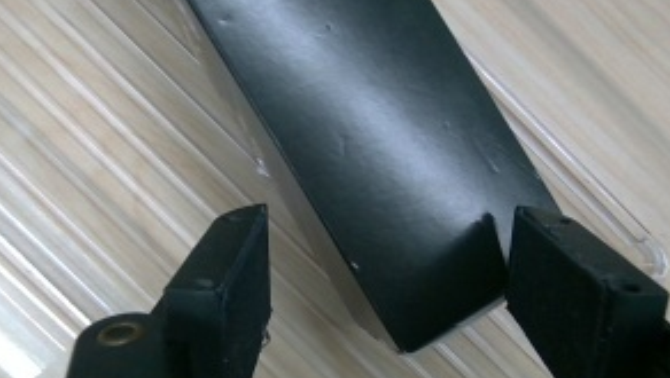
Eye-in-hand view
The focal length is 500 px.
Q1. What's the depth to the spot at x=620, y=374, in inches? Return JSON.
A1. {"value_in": 2.7}

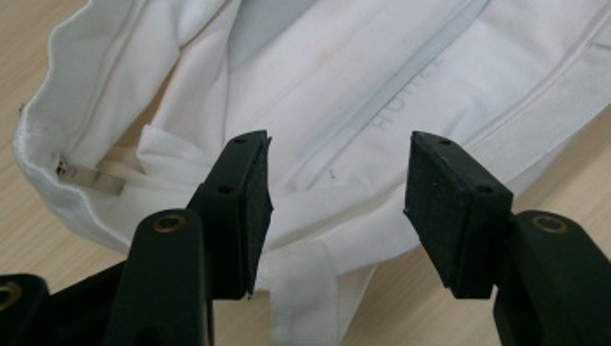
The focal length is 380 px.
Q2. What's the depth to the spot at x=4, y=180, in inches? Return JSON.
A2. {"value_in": 9.5}

